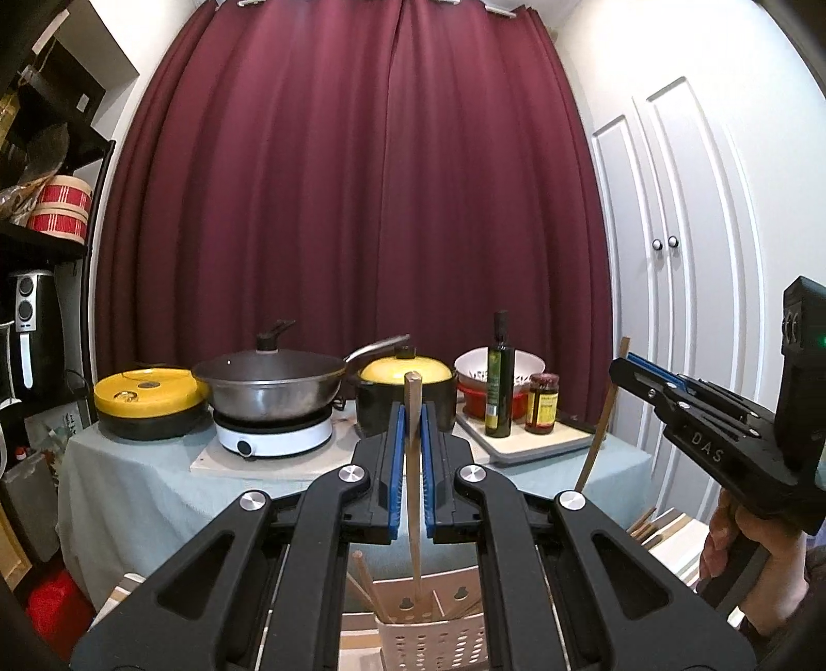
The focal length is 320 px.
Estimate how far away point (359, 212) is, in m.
0.95
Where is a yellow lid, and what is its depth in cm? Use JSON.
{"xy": [388, 371], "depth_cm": 61.2}
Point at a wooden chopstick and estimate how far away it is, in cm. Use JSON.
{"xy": [626, 341], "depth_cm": 17.7}
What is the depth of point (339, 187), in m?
0.92
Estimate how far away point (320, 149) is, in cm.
86.4
